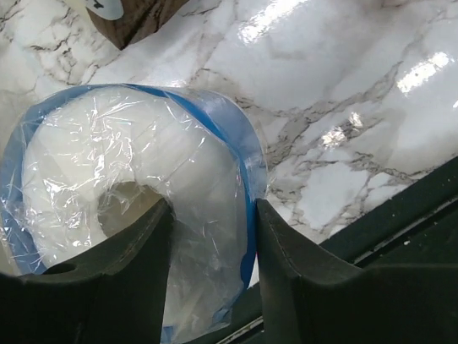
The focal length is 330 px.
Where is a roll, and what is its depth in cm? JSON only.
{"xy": [94, 153], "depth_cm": 12.2}
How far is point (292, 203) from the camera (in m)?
0.254
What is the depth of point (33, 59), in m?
0.238
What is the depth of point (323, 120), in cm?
24.1
